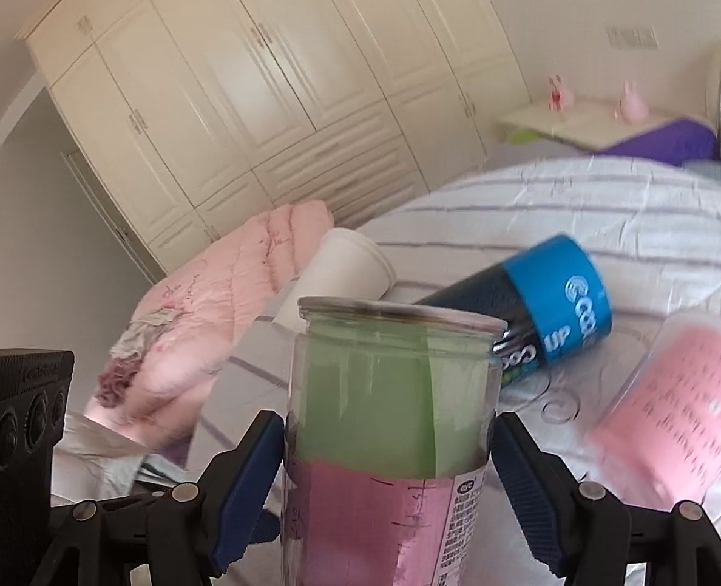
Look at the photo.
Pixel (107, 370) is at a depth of 35.3 inches.
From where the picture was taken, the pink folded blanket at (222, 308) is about 38.5 inches away.
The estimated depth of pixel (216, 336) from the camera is 34.2 inches.
